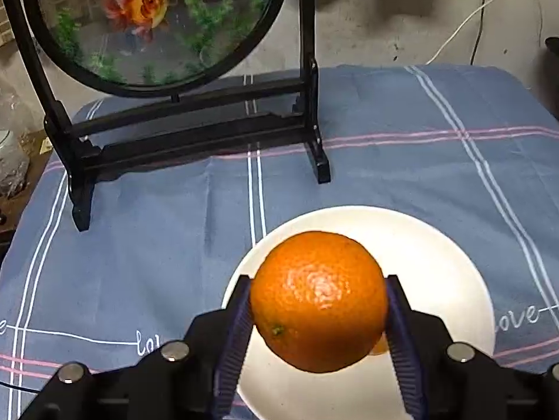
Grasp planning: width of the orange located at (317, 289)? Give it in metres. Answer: around 0.040 meters
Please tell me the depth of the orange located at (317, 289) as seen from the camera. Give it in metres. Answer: around 0.096 meters
